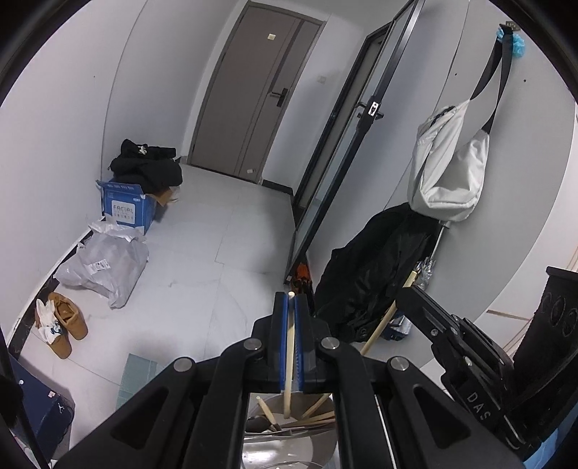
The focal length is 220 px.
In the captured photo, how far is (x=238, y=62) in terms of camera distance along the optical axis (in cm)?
161.0

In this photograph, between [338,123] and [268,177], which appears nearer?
[338,123]

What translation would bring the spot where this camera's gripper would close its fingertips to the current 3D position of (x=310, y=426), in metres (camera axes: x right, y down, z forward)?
(0.024, 0.159, 0.049)

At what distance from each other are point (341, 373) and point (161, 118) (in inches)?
72.26

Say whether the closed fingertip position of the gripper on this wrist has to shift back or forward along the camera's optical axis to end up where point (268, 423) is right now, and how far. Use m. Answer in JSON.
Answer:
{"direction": "forward", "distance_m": 0.044}

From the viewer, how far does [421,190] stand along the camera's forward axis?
37.7 centimetres

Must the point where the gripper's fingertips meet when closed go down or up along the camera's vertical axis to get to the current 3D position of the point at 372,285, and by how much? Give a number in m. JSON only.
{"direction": "down", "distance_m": 0.058}

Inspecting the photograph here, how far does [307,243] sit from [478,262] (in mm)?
785

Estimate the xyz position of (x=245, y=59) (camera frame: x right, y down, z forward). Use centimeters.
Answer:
(-42.5, -184.1, 159.4)

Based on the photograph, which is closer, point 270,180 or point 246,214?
point 246,214

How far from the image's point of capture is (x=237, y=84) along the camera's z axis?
1.751 m

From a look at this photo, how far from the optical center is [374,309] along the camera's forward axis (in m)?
0.525

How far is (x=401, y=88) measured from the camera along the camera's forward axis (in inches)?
27.78

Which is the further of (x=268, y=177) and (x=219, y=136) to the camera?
(x=268, y=177)

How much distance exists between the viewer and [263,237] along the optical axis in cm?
153.0

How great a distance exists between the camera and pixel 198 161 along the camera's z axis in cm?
218.9

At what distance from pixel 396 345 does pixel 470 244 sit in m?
0.332

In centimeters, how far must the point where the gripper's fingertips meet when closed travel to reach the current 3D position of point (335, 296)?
50.8

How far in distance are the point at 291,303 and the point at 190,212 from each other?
5.017 ft

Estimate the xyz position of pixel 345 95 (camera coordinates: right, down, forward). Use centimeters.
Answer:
(51.4, -136.3, 162.7)

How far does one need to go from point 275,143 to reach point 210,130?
2.354 feet

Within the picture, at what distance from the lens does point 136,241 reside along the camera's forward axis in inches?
35.20

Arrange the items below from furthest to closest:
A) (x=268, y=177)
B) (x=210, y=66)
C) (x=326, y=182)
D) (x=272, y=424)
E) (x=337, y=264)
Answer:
(x=268, y=177) > (x=210, y=66) > (x=326, y=182) > (x=337, y=264) > (x=272, y=424)

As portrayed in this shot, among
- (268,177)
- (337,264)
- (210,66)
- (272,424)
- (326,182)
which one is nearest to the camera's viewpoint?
(272,424)

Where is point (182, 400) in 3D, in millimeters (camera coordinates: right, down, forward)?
(-32, 47, 49)

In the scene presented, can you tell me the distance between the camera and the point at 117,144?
2.810 ft

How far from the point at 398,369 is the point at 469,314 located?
0.455m
